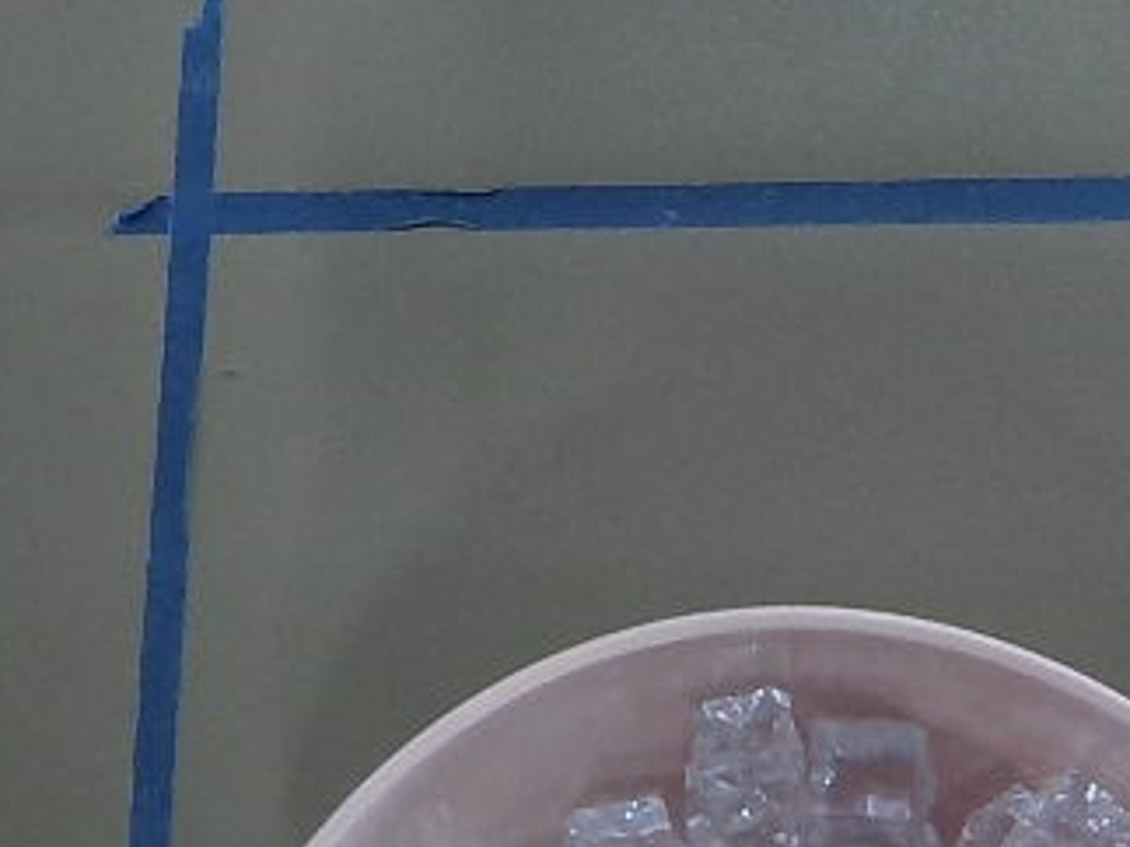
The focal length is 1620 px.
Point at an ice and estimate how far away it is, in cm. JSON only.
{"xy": [746, 757], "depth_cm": 30.4}
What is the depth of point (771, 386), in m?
0.363
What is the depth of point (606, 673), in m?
0.266
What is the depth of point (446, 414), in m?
0.370
